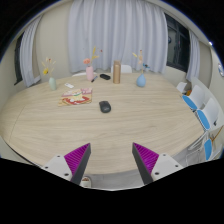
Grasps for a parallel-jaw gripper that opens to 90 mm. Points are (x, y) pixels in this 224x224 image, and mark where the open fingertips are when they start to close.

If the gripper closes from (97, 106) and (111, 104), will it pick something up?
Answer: Yes

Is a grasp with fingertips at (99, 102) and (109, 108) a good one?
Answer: No

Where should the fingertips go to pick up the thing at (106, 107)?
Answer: [[97, 109], [111, 105]]

